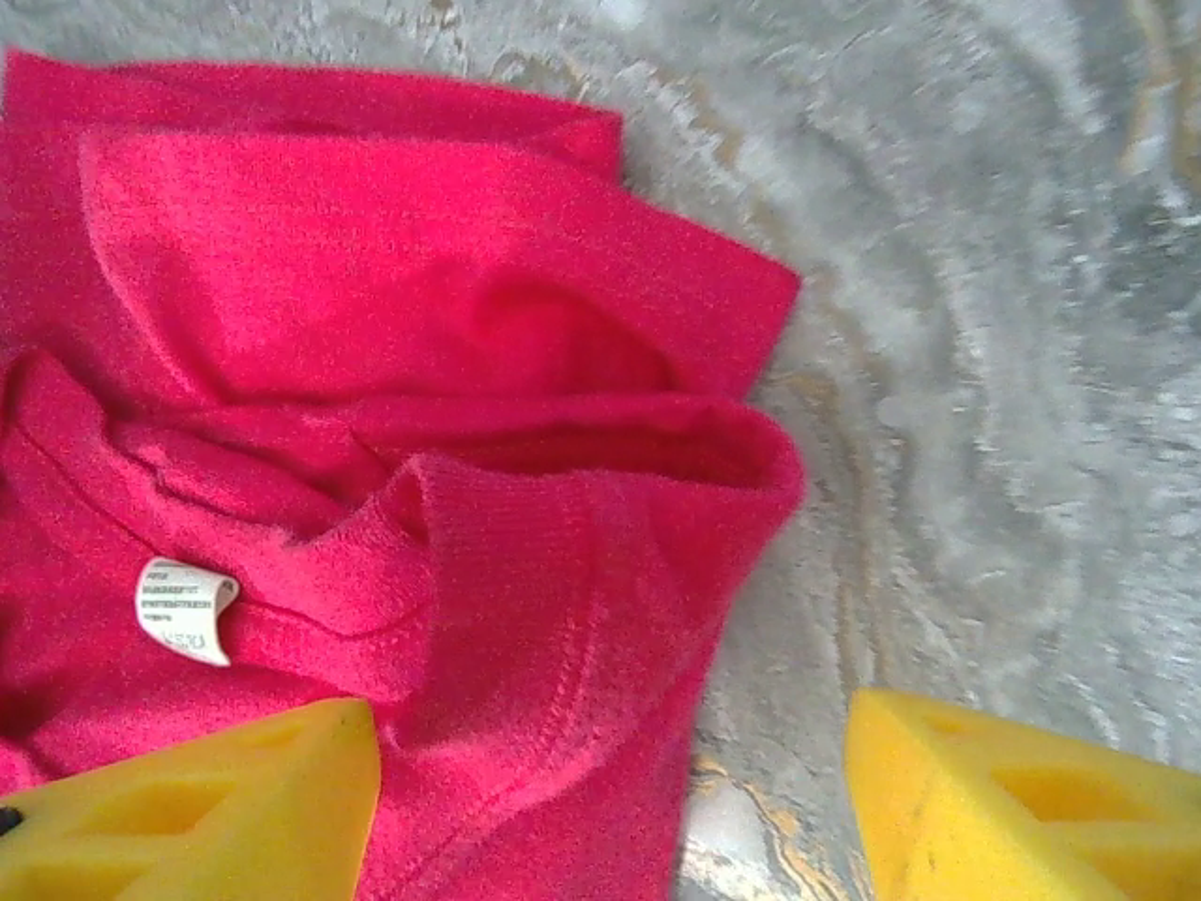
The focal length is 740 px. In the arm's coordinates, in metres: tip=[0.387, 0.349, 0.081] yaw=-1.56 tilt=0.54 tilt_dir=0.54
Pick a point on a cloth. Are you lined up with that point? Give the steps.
Cloth: pixel (357, 348)
Going straight down, the gripper lands at: (637, 697)
Error right in the image ≈ -0.062 m
Error up in the image ≈ 0.059 m
Image right, in the arm's axes = (cos(yaw), sin(yaw)) = (cos(-1.56), sin(-1.56)) = (0.011, -1.000)
Image up, in the arm's axes = (-sin(yaw), cos(yaw)) = (1.000, 0.011)
Move = error right × image right + error up × image up = -0.062 × (0.011, -1.000) + 0.059 × (1.000, 0.011) = (0.058, 0.063) m
New position = tip + move = (0.387, 0.349) + (0.058, 0.063) = (0.445, 0.412) m
Distance to move = √(0.058² + 0.063²) = 0.086 m
Lined up (within 0.02 m)? 0.086 ≥ 0.02, so no
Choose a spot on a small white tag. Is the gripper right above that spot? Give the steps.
Small white tag: pixel (181, 599)
Going straight down, the gripper lands at: (637, 697)
Error right in the image ≈ -0.092 m
Error up in the image ≈ 0.010 m
Image right, in the arm's axes = (cos(yaw), sin(yaw)) = (cos(-1.56), sin(-1.56)) = (0.011, -1.000)
Image up, in the arm's axes = (-sin(yaw), cos(yaw)) = (1.000, 0.011)
Move = error right × image right + error up × image up = -0.092 × (0.011, -1.000) + 0.010 × (1.000, 0.011) = (0.009, 0.092) m
New position = tip + move = (0.387, 0.349) + (0.009, 0.092) = (0.396, 0.441) m
Distance to move = √(0.009² + 0.092²) = 0.092 m
Lined up (within 0.02 m)? 0.092 ≥ 0.02, so no
